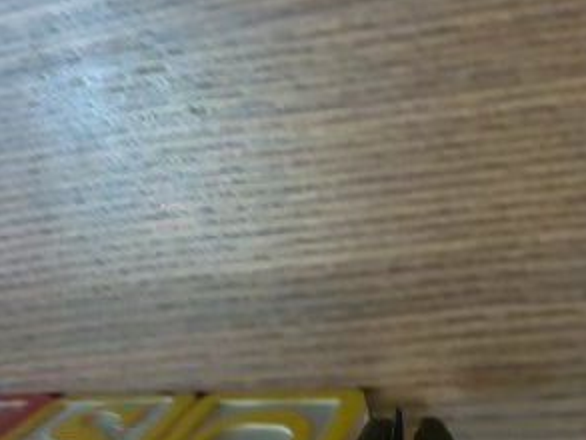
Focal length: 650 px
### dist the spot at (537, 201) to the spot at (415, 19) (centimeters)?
About 3.4 centimeters.

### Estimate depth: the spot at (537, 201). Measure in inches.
About 3.8 inches.

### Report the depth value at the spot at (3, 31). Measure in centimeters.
About 11.9 centimeters.

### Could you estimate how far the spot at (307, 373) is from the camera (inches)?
About 4.5 inches.

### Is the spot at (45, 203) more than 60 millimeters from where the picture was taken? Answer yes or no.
Yes.

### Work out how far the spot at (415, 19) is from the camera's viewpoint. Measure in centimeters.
About 9.6 centimeters.

